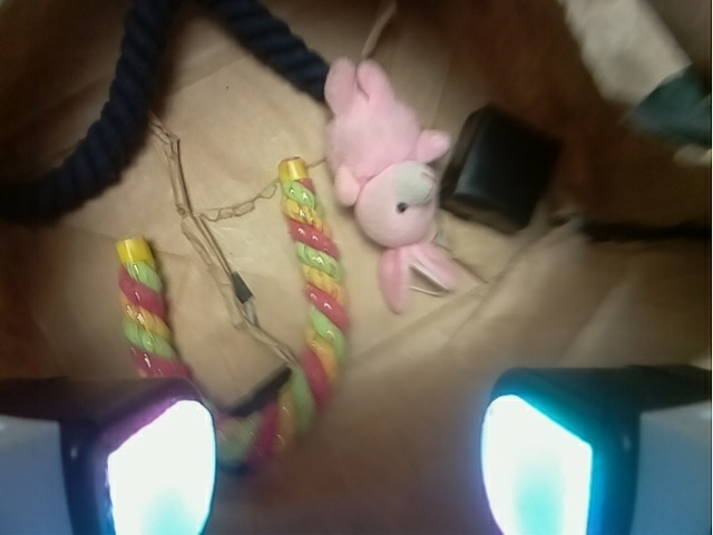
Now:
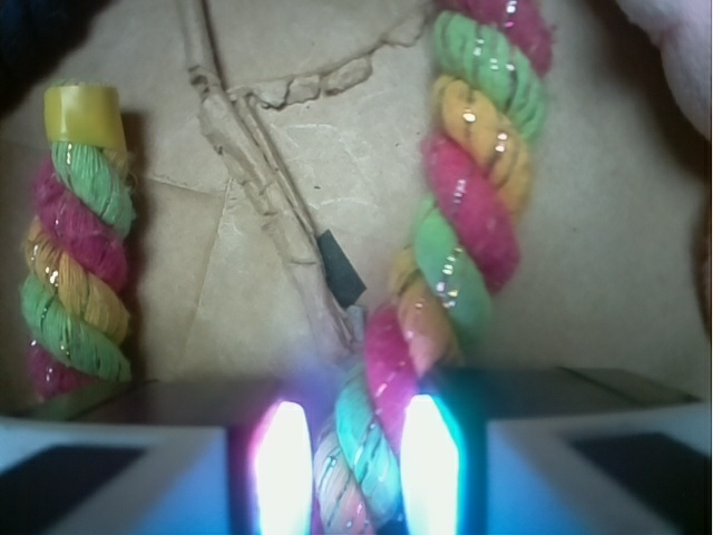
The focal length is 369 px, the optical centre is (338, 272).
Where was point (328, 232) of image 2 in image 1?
[236, 272]
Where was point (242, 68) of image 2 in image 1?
[198, 203]
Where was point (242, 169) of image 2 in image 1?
[199, 246]
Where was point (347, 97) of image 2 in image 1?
[244, 217]
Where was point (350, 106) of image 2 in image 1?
[245, 221]
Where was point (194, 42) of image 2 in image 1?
[177, 191]
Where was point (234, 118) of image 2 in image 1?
[196, 226]
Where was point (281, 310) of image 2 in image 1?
[216, 304]
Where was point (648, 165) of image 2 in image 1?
[359, 244]
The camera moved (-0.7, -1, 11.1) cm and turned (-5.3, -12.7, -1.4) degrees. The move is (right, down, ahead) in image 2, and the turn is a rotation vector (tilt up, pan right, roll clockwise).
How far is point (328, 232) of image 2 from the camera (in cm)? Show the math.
Same point in image 1: (236, 272)
Lens distortion: small
Corrected for the turn = (236, 272) rotated by (5.3, 12.7, 1.4) degrees = (320, 237)
Shift in x = 320 − 328 = -8 px, too small to triangulate
Depth ≈ 7.3 cm
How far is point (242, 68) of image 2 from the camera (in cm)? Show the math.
Same point in image 1: (198, 203)
Lens distortion: small
Corrected for the turn = (198, 203) rotated by (5.3, 12.7, 1.4) degrees = (286, 169)
Shift in y = 169 − 68 = 101 px
Pixels from centre = 169 − 272 = -103 px
Depth = (focal length × move down − pixels from centre × move ahead) ÷ shift = (369 × (-1) − (-103) × 11.1) ÷ 101 = (-369 − (-1143.3)) ÷ 101 = 774.3 ÷ 101 = 7.7 cm
